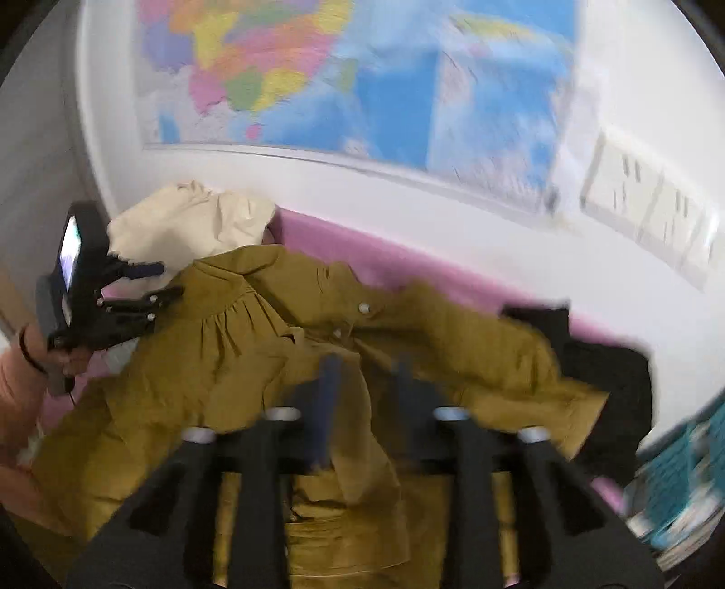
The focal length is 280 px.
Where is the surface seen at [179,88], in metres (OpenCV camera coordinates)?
(-0.396, -0.439, 0.374)

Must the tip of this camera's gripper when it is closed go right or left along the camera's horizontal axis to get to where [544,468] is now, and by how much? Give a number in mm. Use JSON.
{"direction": "right", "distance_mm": 45}

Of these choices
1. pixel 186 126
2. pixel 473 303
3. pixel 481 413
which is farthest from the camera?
pixel 186 126

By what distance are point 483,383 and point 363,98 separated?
0.329m

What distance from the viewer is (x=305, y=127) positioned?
1.092 ft

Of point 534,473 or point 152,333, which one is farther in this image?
point 152,333

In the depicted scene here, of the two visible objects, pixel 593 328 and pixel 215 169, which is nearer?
pixel 593 328

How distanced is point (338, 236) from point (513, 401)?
0.322 meters

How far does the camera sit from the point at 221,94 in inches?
13.73

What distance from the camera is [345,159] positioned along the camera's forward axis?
341 millimetres

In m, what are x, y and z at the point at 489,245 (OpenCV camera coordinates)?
(0.153, -0.060, 0.319)

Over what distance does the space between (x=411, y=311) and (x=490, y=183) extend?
0.167m

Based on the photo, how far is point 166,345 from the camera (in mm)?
244

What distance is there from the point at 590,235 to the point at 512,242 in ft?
0.328

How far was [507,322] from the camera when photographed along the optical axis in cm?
23.4

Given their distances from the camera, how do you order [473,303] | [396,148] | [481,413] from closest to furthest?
[481,413] < [396,148] < [473,303]

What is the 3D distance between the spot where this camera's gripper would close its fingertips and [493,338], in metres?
0.154

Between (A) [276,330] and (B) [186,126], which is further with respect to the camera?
(B) [186,126]

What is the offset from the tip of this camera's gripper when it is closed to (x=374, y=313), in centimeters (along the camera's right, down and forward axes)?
(1.0, -1.5, 18.1)

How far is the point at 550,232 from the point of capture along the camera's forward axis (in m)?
0.264

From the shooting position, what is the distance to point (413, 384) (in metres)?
0.096

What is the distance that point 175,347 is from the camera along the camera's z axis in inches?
9.64

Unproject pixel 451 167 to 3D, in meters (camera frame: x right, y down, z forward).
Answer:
(0.098, -0.142, 0.282)

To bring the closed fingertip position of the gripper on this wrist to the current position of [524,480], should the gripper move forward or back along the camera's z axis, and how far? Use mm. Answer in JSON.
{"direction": "back", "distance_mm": 77}

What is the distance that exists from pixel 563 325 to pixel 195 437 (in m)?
0.305

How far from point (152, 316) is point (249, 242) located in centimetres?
17.5

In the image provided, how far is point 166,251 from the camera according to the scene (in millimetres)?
307
